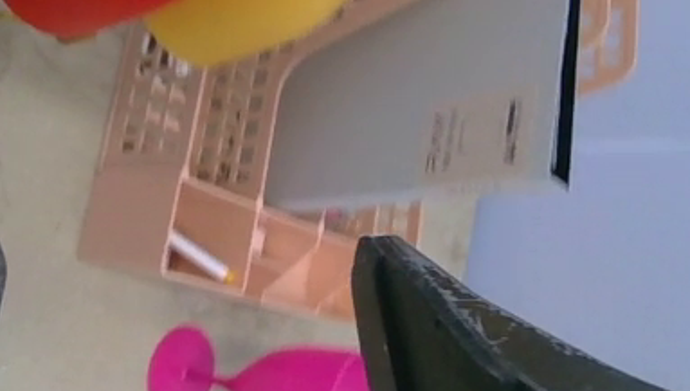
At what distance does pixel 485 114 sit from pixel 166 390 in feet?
1.08

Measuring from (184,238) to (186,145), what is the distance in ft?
0.27

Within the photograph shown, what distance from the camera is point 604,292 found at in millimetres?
1023

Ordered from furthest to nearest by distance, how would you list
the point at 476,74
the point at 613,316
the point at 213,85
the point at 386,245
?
1. the point at 613,316
2. the point at 213,85
3. the point at 476,74
4. the point at 386,245

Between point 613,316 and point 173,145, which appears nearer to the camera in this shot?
point 173,145

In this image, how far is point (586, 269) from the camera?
41.21 inches

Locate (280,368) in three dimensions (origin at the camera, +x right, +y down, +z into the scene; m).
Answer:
(-0.046, 0.116, 0.535)

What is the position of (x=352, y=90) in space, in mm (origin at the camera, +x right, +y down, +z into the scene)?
(4, -75, 552)

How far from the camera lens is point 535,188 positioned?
439 millimetres

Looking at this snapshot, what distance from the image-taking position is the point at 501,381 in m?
0.09

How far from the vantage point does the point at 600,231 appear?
1056 mm

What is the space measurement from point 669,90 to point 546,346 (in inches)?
34.96

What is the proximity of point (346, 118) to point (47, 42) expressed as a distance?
0.705 ft

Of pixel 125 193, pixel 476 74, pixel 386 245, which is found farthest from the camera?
pixel 125 193

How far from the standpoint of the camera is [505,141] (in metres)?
0.45

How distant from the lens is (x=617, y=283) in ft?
3.35

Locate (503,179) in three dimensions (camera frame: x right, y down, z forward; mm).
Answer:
(85, -10, 444)

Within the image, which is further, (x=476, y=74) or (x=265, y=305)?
(x=265, y=305)

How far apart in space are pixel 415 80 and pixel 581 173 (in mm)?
647

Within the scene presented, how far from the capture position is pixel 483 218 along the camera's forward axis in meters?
1.15

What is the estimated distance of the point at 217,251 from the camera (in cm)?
56.7

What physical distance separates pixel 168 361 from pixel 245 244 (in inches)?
5.01
